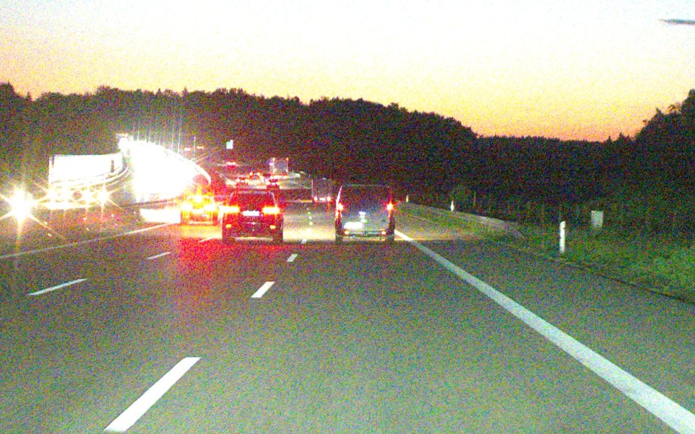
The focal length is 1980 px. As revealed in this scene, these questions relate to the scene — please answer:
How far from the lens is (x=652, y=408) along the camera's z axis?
15.1m

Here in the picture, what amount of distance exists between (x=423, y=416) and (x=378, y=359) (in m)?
5.27

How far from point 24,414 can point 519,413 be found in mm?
3618

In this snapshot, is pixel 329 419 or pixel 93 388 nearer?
pixel 329 419

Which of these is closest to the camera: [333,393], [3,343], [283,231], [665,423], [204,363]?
[665,423]

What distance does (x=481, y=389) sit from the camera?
16.4 metres

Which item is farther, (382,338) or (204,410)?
(382,338)

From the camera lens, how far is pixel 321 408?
582 inches

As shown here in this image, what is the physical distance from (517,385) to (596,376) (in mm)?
1355

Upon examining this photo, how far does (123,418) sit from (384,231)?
49524 mm

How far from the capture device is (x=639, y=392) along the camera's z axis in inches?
649

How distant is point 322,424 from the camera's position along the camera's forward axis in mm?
13775

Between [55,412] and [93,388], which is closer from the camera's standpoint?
[55,412]

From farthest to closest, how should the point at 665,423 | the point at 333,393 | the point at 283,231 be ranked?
the point at 283,231 → the point at 333,393 → the point at 665,423

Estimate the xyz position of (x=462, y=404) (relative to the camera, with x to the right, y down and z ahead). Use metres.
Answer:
(0.88, 1.44, 15.20)

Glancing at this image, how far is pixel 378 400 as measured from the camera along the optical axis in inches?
607

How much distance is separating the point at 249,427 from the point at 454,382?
12.6 ft

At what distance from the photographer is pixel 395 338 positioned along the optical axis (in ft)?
73.8

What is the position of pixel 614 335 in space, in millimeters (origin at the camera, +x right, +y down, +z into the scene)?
(3169, 1399, 23388)

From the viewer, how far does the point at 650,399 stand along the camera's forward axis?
52.2 feet

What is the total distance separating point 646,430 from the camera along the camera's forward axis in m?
13.7

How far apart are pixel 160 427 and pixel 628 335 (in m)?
10.8

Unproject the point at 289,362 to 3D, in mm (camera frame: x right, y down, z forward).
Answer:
(-553, 1378, 18805)
